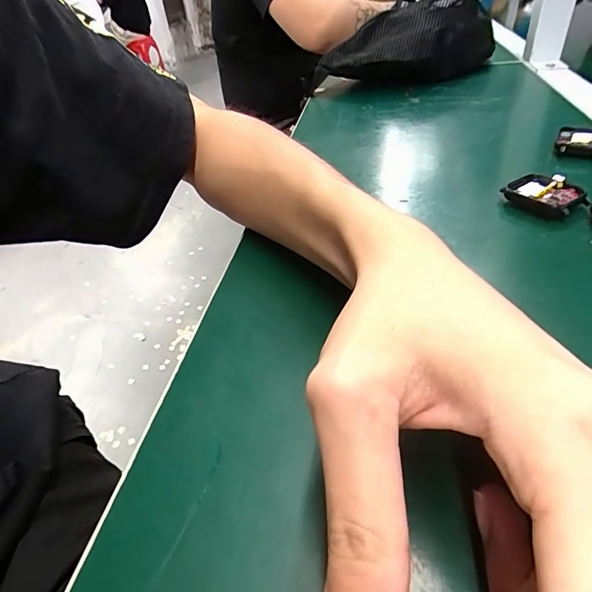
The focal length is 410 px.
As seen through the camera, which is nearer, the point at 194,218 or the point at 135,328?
the point at 135,328

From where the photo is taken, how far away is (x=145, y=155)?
281 millimetres

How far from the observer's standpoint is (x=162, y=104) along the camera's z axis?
0.282m

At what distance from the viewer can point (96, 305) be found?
1.484 m

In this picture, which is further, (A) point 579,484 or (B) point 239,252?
(B) point 239,252

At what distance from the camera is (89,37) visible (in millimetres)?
243

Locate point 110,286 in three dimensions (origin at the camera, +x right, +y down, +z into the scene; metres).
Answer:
(-0.740, -0.041, 1.637)

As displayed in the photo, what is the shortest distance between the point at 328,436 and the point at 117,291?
165.8cm

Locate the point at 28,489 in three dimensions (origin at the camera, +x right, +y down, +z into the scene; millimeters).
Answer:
(-183, 132, 285)

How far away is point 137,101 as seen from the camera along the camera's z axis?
266 millimetres

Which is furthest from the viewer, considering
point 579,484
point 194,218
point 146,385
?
point 194,218

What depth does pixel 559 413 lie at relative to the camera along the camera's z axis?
8.7 centimetres

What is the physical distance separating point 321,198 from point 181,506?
144mm

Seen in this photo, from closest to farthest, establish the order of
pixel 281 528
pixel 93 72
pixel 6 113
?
pixel 281 528
pixel 6 113
pixel 93 72

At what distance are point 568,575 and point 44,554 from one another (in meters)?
0.320

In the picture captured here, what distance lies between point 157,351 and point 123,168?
106.9 centimetres

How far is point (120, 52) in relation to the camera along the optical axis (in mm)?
261

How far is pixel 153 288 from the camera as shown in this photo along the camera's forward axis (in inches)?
62.12

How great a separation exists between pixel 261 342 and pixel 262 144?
135mm

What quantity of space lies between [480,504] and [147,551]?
11.1cm

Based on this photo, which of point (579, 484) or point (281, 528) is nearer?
point (579, 484)

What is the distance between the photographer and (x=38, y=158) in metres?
0.227

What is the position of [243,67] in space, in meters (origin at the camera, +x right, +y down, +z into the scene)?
(-0.134, -0.585, 1.025)
